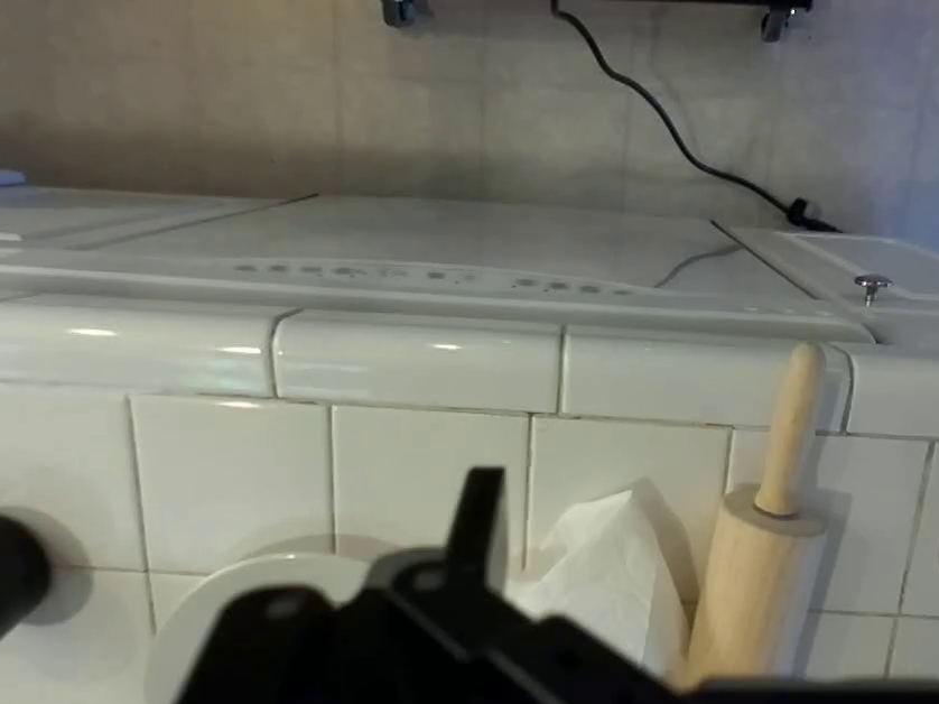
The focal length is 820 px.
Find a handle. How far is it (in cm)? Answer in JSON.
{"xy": [775, 500], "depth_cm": 42.7}
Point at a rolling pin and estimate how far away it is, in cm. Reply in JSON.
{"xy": [765, 550], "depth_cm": 42.2}
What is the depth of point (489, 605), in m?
0.109
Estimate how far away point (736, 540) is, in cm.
43.2
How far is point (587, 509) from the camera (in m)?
0.465
